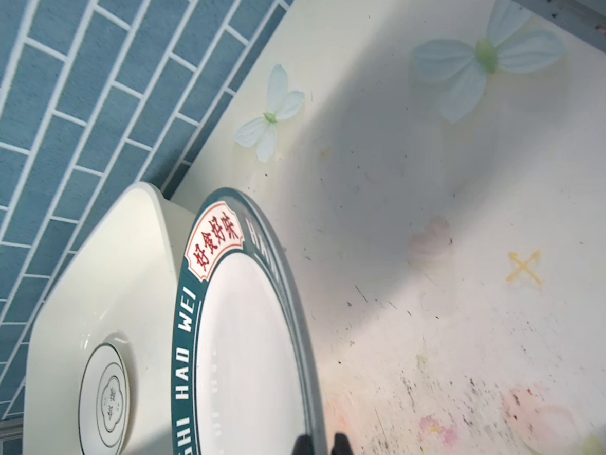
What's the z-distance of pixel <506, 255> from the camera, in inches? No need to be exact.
approx. 9 inches

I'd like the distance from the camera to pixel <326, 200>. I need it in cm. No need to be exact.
approx. 35 centimetres

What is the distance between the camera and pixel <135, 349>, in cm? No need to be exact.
approx. 54 centimetres

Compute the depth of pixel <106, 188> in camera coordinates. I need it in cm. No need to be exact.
approx. 54 centimetres

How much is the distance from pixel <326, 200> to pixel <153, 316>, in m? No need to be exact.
approx. 0.33 metres

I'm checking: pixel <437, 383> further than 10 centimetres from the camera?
yes

